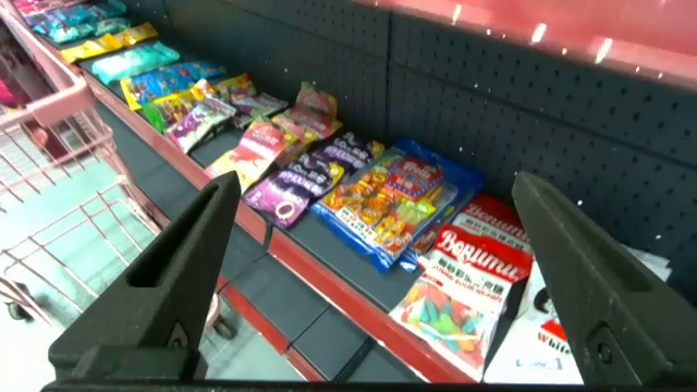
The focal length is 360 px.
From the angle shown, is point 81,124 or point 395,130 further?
point 395,130

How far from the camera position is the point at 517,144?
53.8 cm

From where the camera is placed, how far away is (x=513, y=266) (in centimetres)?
45.6

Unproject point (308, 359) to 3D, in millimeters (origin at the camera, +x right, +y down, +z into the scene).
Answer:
(-93, 378, 830)

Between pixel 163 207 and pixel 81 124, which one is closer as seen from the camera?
pixel 81 124

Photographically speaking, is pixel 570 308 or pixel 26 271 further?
pixel 26 271

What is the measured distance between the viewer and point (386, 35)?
58.6 centimetres

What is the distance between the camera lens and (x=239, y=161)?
0.67 m

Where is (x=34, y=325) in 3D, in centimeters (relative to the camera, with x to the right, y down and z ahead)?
(-88.8, 36.4, 101.6)

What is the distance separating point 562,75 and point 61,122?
659 millimetres

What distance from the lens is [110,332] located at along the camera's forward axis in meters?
0.07

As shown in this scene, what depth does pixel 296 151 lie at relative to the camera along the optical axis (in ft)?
2.26

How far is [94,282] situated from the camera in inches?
43.38

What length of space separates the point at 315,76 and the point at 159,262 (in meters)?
0.73

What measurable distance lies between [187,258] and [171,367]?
31 mm

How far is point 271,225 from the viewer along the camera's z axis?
0.58 metres

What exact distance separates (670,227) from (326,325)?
68.0cm

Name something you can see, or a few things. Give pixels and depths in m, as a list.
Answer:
- candy packets [381,196]: 0.567 m
